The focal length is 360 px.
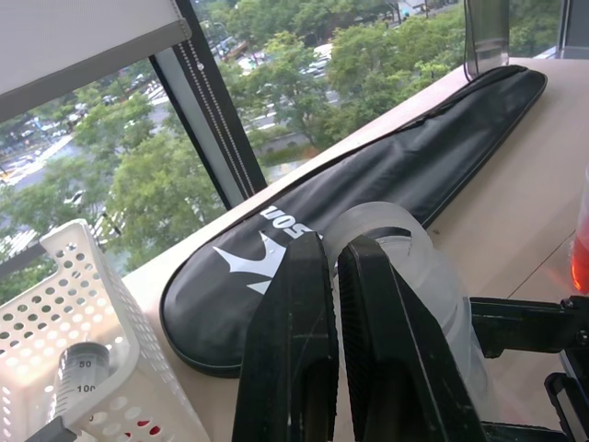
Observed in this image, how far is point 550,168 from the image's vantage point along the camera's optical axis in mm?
408

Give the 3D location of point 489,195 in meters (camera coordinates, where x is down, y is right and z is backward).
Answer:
(-0.032, 0.209, -0.402)

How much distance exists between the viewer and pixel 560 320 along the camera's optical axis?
16.3cm

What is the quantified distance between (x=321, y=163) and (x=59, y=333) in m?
0.362

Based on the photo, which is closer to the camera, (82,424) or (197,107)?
(82,424)

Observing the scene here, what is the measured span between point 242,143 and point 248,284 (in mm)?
424

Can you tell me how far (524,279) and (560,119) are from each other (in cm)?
28.1

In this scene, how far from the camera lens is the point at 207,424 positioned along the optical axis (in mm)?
285

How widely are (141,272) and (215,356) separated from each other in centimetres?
19.3

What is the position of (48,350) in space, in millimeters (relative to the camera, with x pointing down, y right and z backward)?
(120, -239, -344)

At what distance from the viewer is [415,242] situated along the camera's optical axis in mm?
112

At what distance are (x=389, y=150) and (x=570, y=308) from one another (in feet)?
1.085

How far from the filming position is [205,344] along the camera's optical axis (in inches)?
12.66

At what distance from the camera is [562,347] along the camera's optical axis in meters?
0.164

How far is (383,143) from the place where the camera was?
48.6 centimetres

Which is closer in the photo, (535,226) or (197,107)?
(535,226)

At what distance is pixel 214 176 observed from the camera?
861mm

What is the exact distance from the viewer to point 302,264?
0.254ft

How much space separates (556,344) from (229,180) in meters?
0.696

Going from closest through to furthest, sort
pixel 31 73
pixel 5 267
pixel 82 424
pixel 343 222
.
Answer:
pixel 343 222 < pixel 82 424 < pixel 5 267 < pixel 31 73

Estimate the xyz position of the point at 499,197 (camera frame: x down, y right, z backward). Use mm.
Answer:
(-30, 217, -396)

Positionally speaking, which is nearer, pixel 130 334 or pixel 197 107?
pixel 130 334

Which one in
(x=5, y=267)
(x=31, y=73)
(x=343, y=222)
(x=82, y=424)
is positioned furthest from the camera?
(x=31, y=73)
